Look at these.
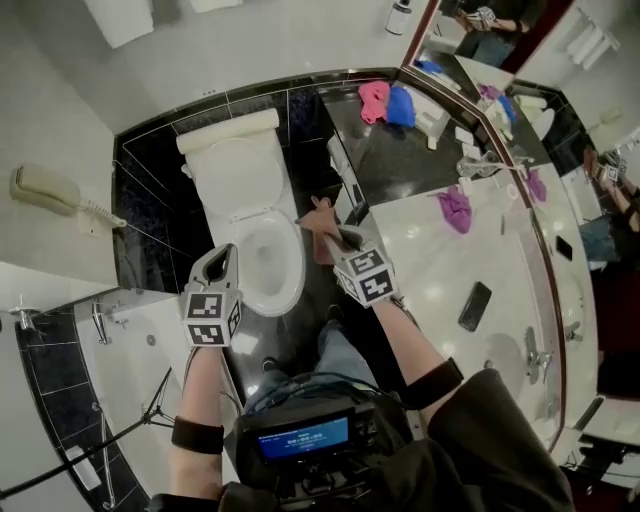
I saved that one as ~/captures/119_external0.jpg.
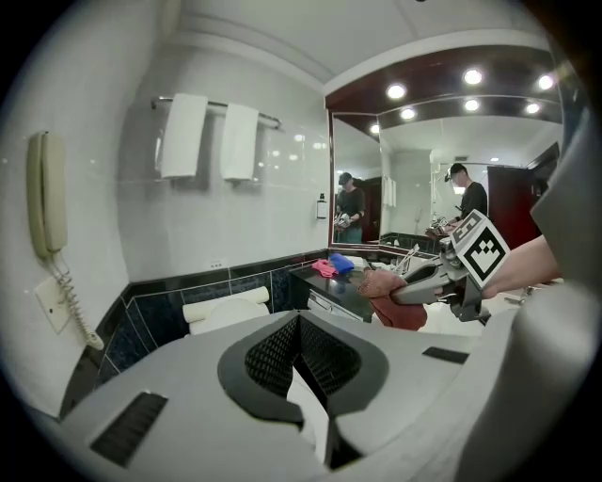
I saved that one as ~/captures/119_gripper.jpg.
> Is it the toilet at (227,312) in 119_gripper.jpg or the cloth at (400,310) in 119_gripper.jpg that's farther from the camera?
toilet
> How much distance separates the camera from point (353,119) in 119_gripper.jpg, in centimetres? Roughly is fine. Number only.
86
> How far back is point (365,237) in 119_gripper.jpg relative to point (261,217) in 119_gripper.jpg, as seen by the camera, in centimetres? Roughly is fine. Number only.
32
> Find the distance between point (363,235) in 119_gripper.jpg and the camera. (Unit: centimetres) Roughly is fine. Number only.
102
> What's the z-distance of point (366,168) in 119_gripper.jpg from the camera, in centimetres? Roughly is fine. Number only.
93
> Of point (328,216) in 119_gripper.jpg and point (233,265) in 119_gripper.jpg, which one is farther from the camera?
point (328,216) in 119_gripper.jpg
